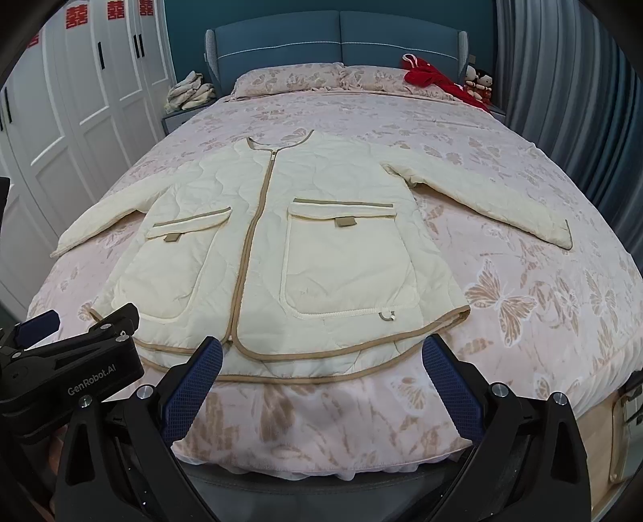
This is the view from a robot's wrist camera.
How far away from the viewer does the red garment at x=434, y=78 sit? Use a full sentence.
From where the picture was taken, the red garment at x=434, y=78 is about 107.7 cm away.
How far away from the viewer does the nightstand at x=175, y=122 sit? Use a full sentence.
From where the picture was taken, the nightstand at x=175, y=122 is about 144.1 cm away.
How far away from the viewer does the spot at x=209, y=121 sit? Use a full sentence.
From where the picture was taken, the spot at x=209, y=121 is about 90.8 cm away.
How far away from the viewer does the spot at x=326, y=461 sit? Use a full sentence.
From where the picture was taken, the spot at x=326, y=461 is about 17.7 cm away.
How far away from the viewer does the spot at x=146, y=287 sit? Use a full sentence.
From where the picture was taken, the spot at x=146, y=287 is about 27.4 cm away.
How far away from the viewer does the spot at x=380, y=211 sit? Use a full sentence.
From where the picture was taken, the spot at x=380, y=211 is about 35.3 cm away.
